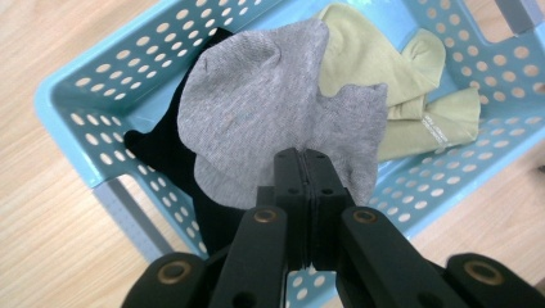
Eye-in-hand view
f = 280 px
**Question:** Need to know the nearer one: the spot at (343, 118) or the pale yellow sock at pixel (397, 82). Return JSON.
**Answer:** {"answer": "spot at (343, 118)"}

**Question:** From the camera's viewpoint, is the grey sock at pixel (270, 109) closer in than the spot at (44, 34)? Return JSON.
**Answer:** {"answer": true}

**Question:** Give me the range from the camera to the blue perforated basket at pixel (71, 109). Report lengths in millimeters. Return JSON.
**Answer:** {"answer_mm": 173}

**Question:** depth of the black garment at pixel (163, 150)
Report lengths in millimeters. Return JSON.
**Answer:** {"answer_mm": 214}

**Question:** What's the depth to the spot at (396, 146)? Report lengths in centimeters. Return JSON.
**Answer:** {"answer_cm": 25}

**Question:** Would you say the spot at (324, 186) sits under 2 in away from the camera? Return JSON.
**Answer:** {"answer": false}

